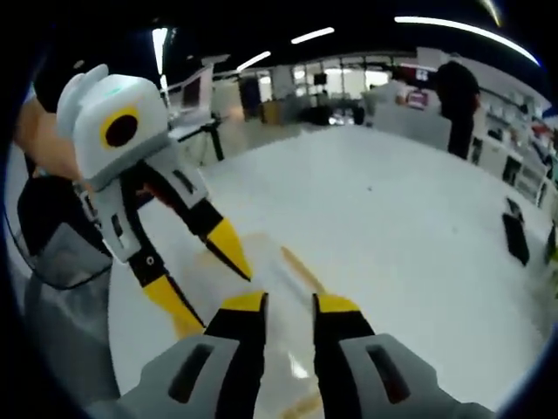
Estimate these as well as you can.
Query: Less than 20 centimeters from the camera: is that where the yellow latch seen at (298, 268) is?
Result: No
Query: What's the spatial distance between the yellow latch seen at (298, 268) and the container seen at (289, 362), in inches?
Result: roughly 4.9 inches
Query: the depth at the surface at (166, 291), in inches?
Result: Somewhere near 3.7 inches.
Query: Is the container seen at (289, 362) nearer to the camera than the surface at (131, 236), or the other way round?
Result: Closer: the surface at (131, 236)
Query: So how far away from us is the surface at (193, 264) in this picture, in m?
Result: The depth is 0.263 meters.
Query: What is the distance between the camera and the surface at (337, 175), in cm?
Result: Maybe 44.1 centimeters.
